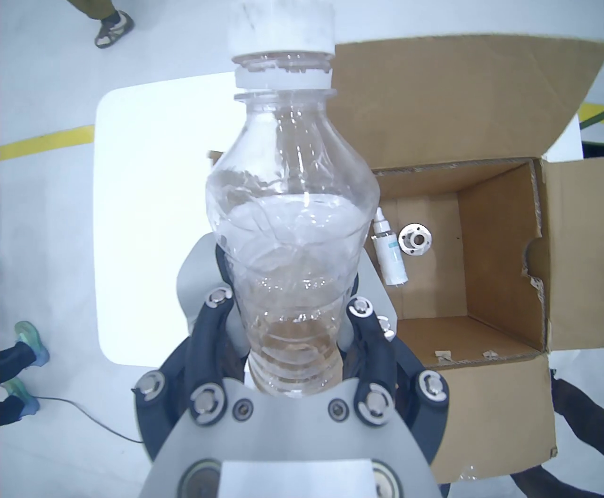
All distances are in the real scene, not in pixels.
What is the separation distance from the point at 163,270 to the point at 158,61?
4.195 ft

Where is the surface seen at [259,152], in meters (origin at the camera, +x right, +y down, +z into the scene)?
(-0.011, -0.032, 0.073)

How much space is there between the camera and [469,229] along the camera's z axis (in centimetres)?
37.7

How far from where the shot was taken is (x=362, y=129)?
8.81 inches

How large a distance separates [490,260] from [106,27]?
6.549ft

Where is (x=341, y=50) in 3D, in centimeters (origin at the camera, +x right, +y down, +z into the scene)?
(3.8, -16.1, 17.2)

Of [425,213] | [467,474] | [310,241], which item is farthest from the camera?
[425,213]

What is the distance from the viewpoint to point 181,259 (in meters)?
0.45

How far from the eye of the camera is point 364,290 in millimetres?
101

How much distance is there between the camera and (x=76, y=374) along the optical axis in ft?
3.77

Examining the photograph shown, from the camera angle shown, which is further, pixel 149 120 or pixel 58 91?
pixel 58 91

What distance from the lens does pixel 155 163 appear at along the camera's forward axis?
45.1 centimetres

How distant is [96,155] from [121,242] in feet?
0.65

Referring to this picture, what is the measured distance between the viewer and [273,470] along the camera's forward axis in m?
0.05

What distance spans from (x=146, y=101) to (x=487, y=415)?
76.1 cm

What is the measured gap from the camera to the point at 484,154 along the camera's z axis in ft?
0.78

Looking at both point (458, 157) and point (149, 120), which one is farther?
point (149, 120)

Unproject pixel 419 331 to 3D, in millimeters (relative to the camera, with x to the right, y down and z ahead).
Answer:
(199, 128, 351)

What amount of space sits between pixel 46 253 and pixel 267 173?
1737 millimetres

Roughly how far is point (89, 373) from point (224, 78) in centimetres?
157.1

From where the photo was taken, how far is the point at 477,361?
0.25 m

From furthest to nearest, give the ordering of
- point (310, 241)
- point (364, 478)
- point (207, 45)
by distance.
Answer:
point (207, 45), point (310, 241), point (364, 478)
